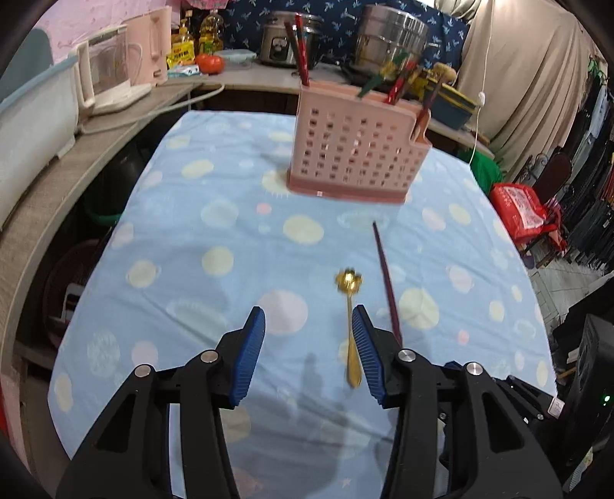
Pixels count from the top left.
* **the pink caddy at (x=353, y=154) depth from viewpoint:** 0.275 m.
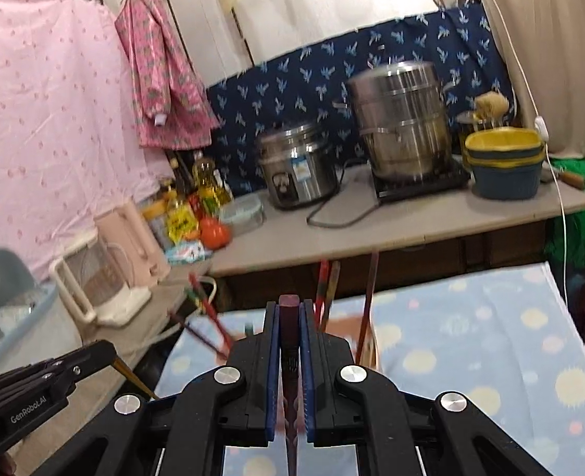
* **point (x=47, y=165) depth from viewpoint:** 0.755 m.
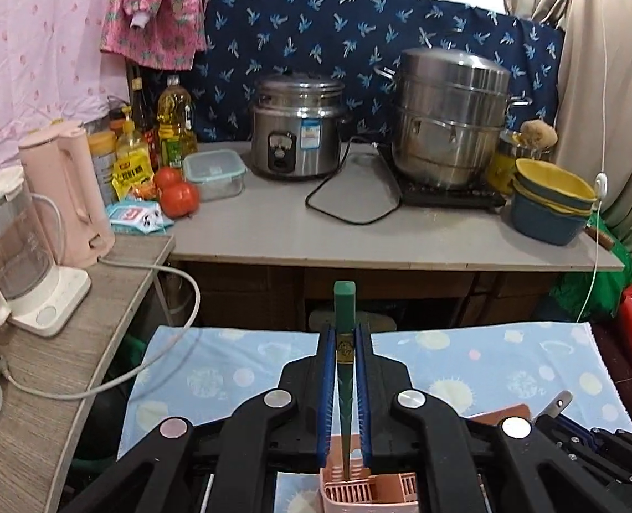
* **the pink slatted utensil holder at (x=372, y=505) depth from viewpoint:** 0.191 m.
